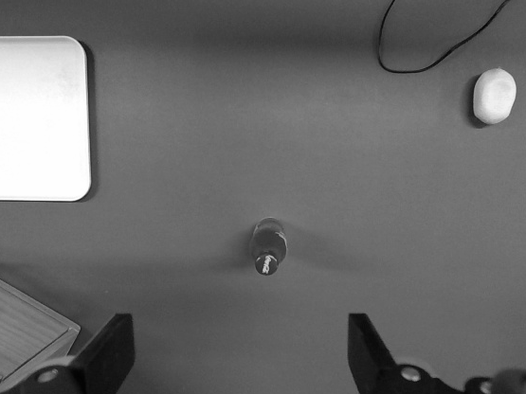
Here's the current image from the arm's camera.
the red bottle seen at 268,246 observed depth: 46 centimetres
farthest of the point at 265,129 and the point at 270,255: the point at 265,129
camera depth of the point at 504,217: 60 centimetres
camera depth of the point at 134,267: 62 centimetres
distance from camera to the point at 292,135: 59 centimetres
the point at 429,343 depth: 62 centimetres
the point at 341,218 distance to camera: 60 centimetres
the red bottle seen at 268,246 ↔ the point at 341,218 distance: 19 centimetres
